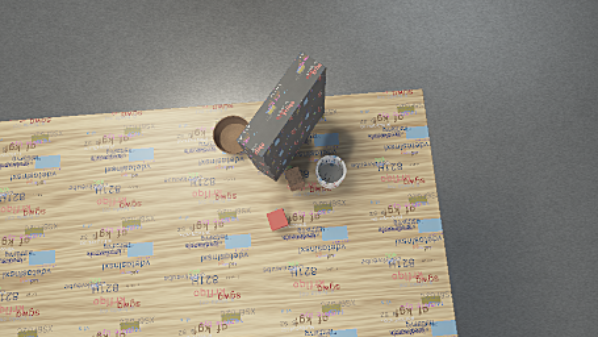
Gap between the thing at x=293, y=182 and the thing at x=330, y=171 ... 0.027 m
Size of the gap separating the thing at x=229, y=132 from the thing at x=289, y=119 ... 0.035 m
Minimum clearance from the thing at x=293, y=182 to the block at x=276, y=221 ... 0.039 m
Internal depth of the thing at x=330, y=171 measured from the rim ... 0.053 m
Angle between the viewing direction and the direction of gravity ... 11 deg
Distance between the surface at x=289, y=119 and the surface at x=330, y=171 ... 0.247 m
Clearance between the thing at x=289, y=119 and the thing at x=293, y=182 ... 0.012 m
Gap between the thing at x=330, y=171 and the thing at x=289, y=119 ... 0.055 m
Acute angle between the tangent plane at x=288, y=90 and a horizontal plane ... 0 deg
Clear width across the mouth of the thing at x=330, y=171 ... 0.050 m
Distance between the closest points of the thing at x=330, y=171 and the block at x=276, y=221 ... 0.089 m
